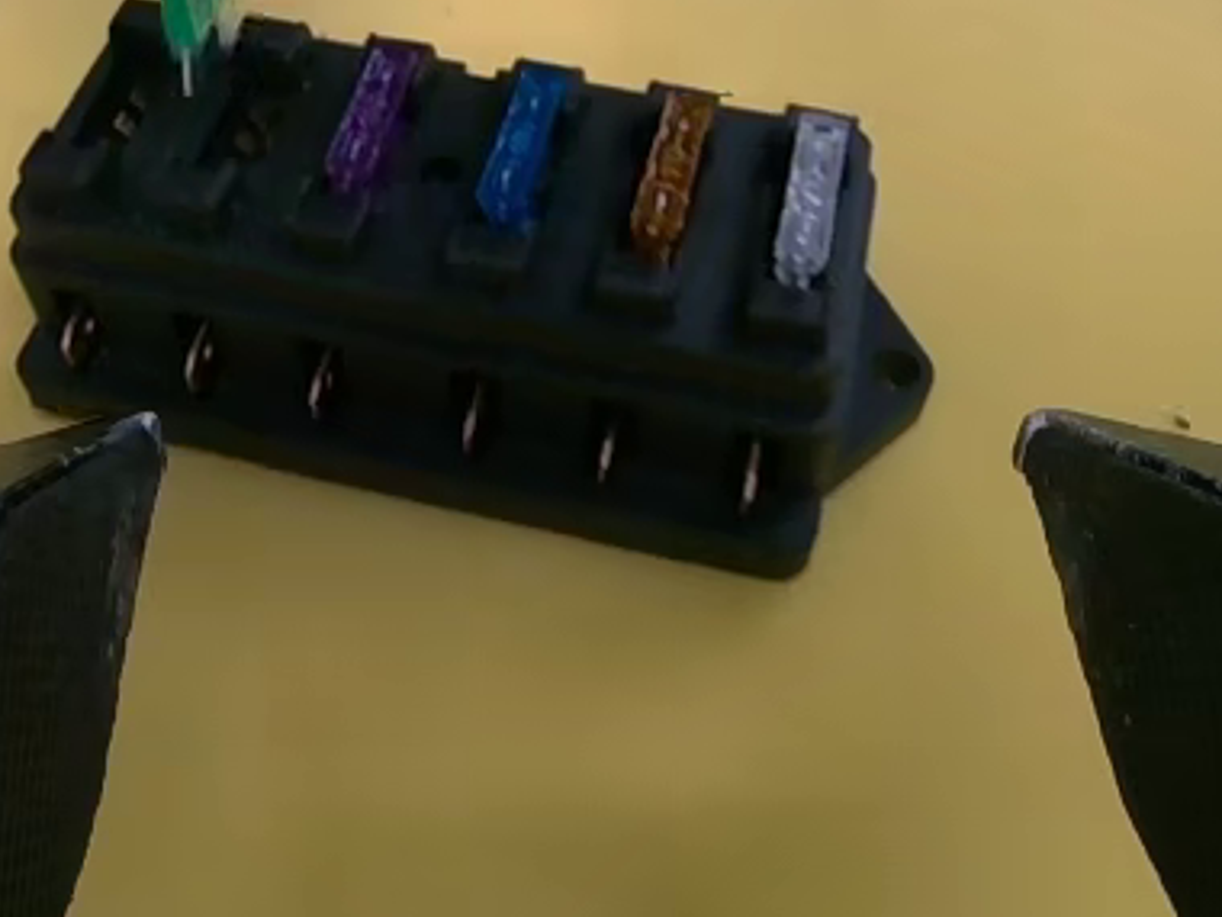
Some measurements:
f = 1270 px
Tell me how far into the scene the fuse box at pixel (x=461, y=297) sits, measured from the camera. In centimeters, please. 14.0 cm
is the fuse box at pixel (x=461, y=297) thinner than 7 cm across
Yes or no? yes
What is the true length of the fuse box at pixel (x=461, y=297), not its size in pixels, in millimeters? 115 mm
